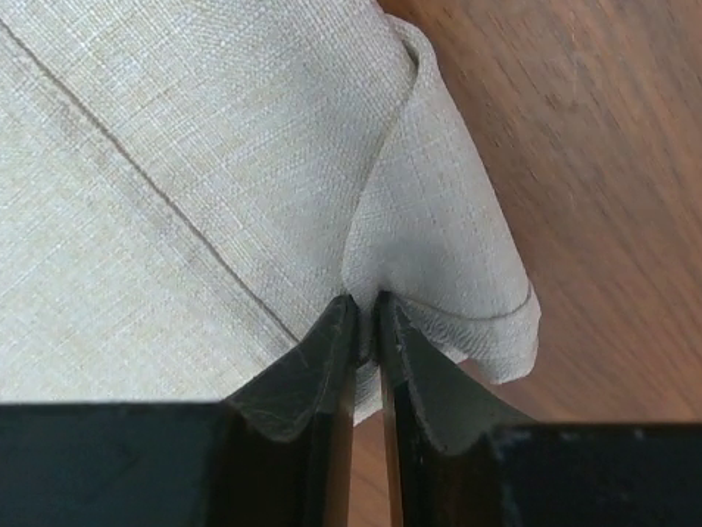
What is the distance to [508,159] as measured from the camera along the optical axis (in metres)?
0.132

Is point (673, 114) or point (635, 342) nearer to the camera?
point (673, 114)

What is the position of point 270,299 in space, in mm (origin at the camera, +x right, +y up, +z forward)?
(-21, -9, 150)

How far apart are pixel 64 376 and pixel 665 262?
16.8 cm

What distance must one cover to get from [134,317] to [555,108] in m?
0.118

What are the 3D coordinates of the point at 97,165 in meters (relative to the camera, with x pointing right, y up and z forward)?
(-0.058, 0.022, 0.133)

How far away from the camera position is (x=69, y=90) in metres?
0.124

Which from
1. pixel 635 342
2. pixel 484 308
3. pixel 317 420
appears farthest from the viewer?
pixel 635 342

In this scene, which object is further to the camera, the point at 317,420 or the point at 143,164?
the point at 143,164

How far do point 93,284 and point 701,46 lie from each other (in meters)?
0.153

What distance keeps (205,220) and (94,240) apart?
29 mm

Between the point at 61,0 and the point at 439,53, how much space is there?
77mm

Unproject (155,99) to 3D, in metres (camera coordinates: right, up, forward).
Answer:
(-0.042, 0.035, 0.124)

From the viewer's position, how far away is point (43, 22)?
11.6 cm

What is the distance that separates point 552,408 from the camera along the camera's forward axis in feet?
0.566

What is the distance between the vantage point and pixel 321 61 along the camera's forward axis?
11.4 centimetres

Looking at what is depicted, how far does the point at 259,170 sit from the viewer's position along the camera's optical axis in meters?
0.131

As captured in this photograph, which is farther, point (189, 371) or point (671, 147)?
point (189, 371)

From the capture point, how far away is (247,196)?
5.31 inches

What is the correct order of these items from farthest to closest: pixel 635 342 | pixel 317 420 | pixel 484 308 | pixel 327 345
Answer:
pixel 635 342
pixel 484 308
pixel 327 345
pixel 317 420

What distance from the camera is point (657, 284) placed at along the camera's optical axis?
0.482 ft

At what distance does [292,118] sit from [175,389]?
0.091 meters

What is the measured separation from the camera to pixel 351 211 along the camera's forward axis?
0.432 feet
